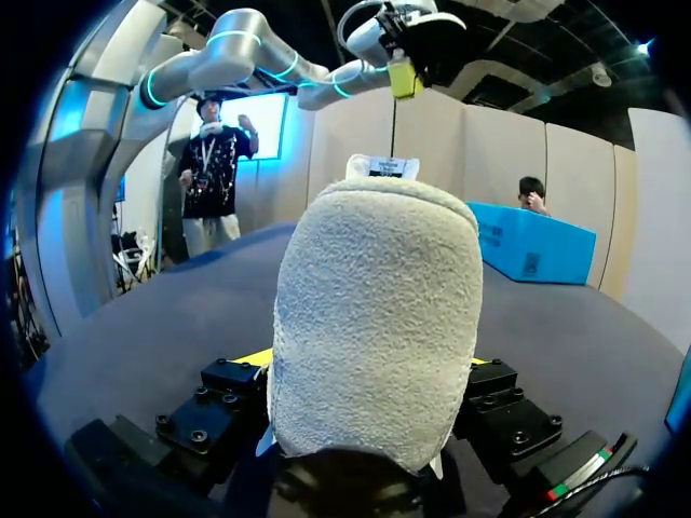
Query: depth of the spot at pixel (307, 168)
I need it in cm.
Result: 186.8 centimeters
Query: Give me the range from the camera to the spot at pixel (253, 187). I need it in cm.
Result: 179.0 centimeters
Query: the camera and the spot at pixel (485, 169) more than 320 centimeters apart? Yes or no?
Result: no
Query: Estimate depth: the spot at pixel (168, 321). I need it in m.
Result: 0.169 meters
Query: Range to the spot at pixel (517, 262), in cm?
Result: 37.3 centimeters
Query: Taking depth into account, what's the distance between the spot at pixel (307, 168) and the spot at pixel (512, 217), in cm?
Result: 184.5 centimeters
